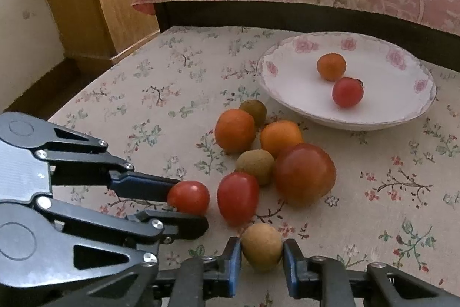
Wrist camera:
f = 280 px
To get the plate at (400, 89) to the red tomato at (238, 191), which way does it have to go in the frame: down or up?

down

In the wrist camera's frame, what's the left/right, up/down and forward/back translation from the orange fruit at (281, 135) to the brown fruit at (304, 168)? Answer in mm.

12 to the right, 27 down and 31 back

Toward which side of the image, left or right, must the plate at (400, 89) move to be horizontally centred?

left

Relative to the plate at (400, 89), is the red tomato at (238, 191) on the left or the right in the image?

left

Is the red tomato at (238, 191) less broad than 60 millimeters? Return a boolean.

true

Is the width of the brown fruit at (304, 168) greater than 30 millimeters? Return a boolean.

true

